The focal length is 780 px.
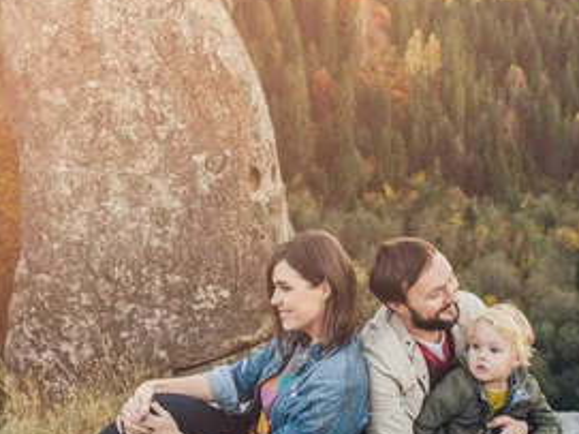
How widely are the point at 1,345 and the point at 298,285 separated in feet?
36.0

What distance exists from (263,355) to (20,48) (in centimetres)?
574

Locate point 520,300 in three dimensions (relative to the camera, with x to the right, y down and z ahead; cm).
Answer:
(1096, 397, 3691)

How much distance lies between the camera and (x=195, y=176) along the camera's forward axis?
8.40 meters

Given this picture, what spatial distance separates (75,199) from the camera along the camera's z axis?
8188mm

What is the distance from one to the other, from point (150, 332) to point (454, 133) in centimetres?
5353

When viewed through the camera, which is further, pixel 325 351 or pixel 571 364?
pixel 571 364

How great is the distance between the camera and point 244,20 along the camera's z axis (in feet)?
203

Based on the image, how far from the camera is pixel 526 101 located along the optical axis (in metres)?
66.1

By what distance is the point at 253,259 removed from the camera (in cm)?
858

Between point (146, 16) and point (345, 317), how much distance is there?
5925mm

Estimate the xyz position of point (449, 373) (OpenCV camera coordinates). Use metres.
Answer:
(0.76, 0.74, 3.66)

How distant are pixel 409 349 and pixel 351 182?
49.0 m

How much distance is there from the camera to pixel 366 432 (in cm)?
358

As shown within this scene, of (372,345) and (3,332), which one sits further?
(3,332)

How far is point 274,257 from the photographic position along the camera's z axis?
3.66 metres

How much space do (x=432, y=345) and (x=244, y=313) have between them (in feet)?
16.1

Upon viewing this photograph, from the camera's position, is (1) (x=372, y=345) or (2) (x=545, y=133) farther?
(2) (x=545, y=133)

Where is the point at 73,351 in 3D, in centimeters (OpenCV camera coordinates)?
(-227, 142, 822)

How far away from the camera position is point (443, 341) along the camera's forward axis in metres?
3.75

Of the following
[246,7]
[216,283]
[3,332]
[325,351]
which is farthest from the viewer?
[246,7]

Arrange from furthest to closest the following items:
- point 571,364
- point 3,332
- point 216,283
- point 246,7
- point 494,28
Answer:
point 494,28 → point 246,7 → point 571,364 → point 3,332 → point 216,283

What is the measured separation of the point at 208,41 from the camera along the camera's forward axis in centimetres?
870
